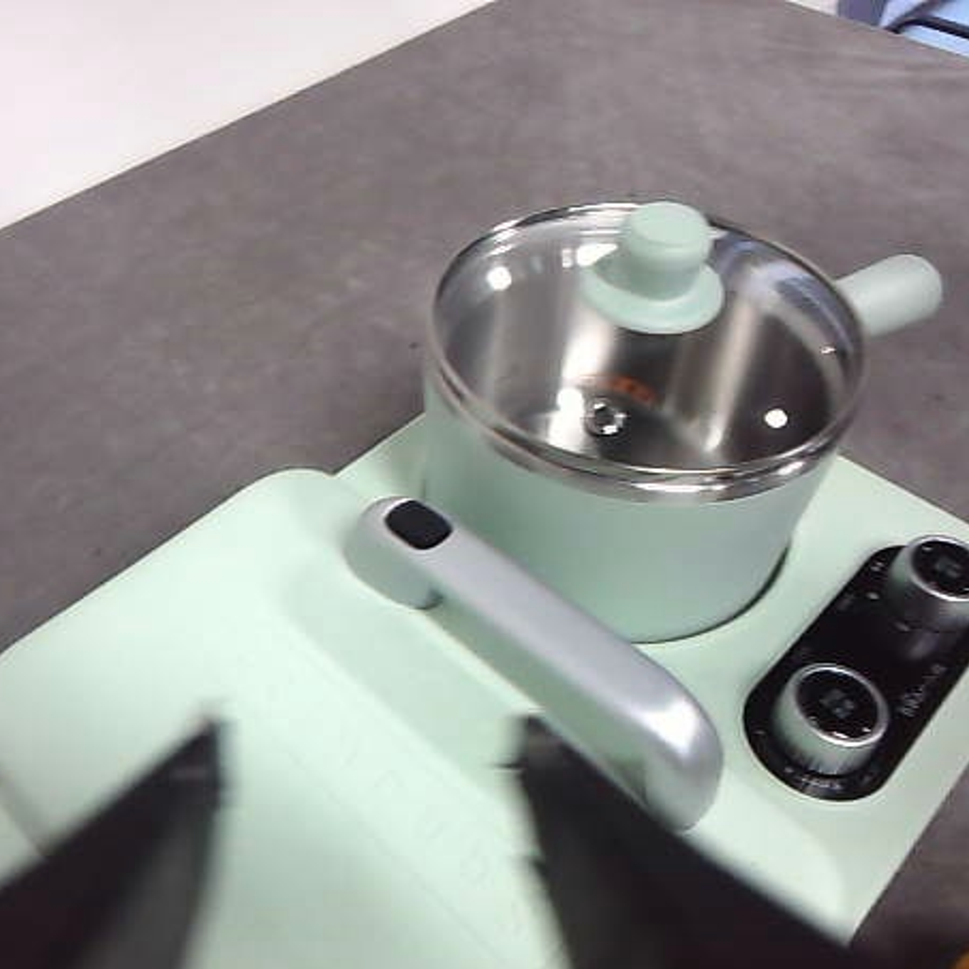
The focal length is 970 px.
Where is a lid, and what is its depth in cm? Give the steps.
Location: (649, 351)
Edges: (443, 277), (845, 421)
Size in the image = sqrt((845 - 443)**2 + (421 - 277)**2) = 427 px
True size ~ 15.1 cm
Distance from the camera = focal length * true size / size in the image = 970 * 15.1 / 427 = 34.3 cm
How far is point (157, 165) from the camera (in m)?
0.721
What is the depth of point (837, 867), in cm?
28.4
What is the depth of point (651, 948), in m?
0.080
